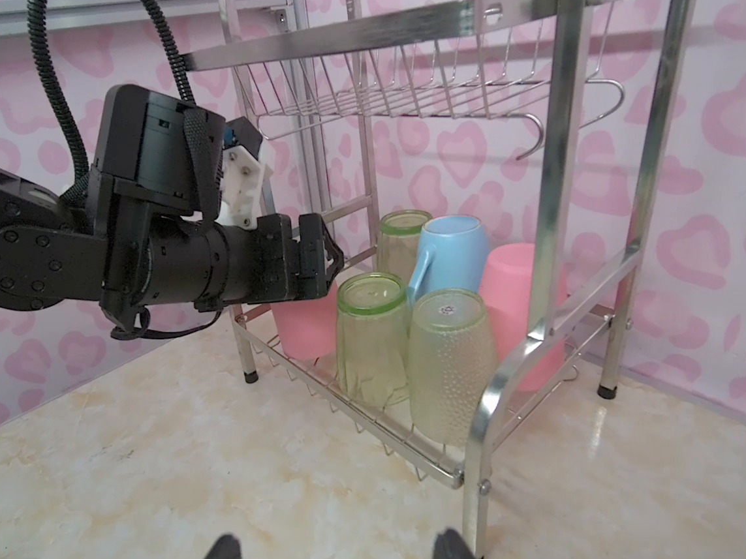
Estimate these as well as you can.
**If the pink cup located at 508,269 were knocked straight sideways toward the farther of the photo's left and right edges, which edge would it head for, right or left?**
Left

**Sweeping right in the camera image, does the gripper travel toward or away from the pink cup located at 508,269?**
Toward

